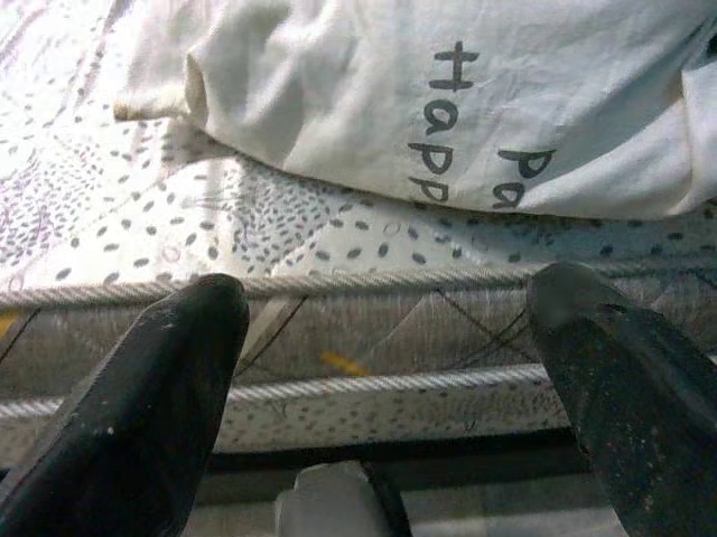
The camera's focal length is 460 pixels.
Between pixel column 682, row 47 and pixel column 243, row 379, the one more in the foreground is pixel column 682, row 47.
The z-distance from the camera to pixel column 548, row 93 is 6.5 inches.
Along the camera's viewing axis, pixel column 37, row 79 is 13.5 inches out.
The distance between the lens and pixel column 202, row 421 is 3.0 inches.
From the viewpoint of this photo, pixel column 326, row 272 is 9.4 inches away.
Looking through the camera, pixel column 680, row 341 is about 2.6 inches away.
